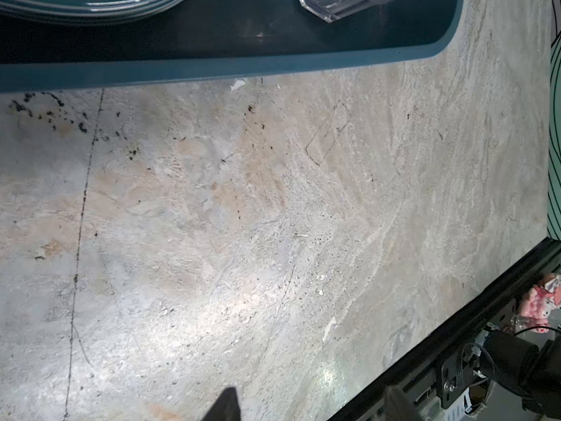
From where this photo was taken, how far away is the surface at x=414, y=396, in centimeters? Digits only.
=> 35.7
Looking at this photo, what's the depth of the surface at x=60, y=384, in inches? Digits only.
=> 7.4
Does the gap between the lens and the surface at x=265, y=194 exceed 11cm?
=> yes
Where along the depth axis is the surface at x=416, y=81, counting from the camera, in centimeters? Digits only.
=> 31.2
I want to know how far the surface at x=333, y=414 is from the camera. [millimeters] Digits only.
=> 298
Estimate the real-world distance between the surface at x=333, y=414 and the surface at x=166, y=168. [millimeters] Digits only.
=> 258
